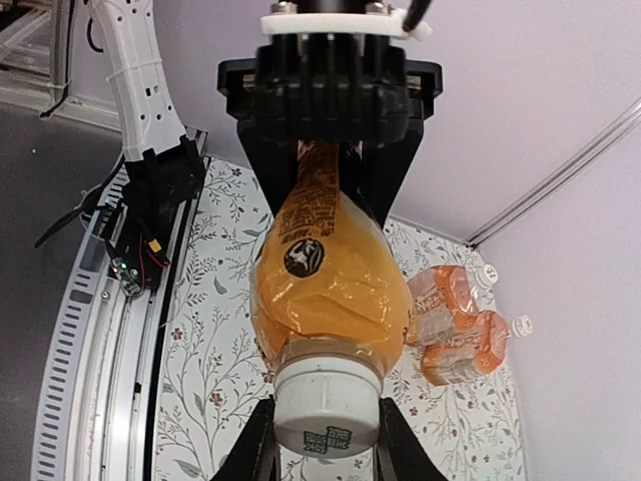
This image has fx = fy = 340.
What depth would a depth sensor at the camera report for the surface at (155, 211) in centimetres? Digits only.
34.8
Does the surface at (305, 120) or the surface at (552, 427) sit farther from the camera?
surface at (552, 427)
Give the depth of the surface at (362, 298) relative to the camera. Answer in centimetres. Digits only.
9.8
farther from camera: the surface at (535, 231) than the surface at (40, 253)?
yes
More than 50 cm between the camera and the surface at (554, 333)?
yes
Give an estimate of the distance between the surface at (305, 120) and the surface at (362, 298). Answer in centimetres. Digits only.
5.4
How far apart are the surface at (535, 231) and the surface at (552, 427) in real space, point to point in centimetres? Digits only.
45.8
